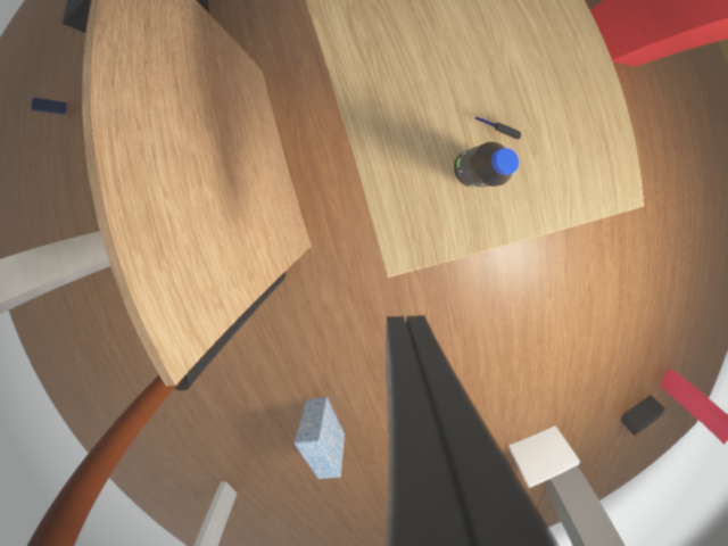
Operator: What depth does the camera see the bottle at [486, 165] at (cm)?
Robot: 29.7 cm
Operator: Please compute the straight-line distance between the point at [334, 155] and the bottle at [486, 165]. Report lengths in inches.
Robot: 36.1 in
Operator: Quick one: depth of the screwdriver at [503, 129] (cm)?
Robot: 35.9 cm
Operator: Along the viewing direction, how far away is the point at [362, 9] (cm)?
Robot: 32.0 cm
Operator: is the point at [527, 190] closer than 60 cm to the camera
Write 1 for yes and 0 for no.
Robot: 1
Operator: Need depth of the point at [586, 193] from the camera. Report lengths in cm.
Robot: 39.3 cm
